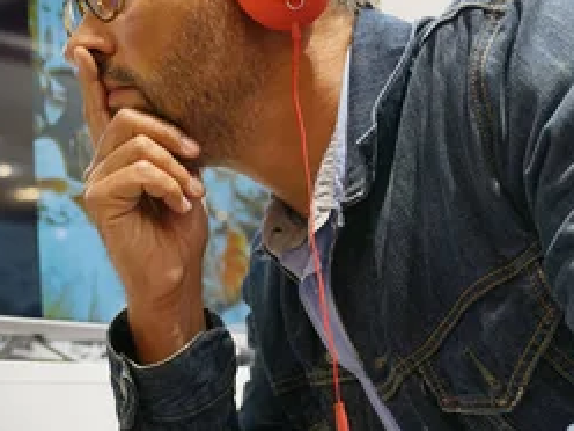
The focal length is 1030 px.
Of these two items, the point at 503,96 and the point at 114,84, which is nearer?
the point at 503,96

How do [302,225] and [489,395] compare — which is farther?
[302,225]

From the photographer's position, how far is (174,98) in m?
0.98

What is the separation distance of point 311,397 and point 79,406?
39 cm

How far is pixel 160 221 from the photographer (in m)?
1.02

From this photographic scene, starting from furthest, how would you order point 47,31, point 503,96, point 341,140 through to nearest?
1. point 47,31
2. point 341,140
3. point 503,96

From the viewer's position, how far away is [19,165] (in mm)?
1204

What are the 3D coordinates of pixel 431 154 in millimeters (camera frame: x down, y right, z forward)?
(-47, 112, 806)

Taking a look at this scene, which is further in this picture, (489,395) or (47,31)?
(47,31)

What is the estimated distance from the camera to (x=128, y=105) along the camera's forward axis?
1016mm

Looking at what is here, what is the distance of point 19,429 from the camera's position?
3.81 ft

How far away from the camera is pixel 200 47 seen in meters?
0.97

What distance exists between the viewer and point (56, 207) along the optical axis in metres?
1.28

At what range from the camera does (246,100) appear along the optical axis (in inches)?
38.5

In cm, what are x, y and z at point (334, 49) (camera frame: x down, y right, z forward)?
(-16, 5, 100)

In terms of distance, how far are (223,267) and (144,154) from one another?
2.25ft

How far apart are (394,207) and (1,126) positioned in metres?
0.55

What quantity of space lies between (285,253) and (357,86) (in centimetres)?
17

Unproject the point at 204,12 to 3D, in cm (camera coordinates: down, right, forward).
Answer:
(-19, -8, 97)

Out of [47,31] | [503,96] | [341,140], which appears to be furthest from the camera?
[47,31]

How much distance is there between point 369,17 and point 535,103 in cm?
29

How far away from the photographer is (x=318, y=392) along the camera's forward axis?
0.99 m

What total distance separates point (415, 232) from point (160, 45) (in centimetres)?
32
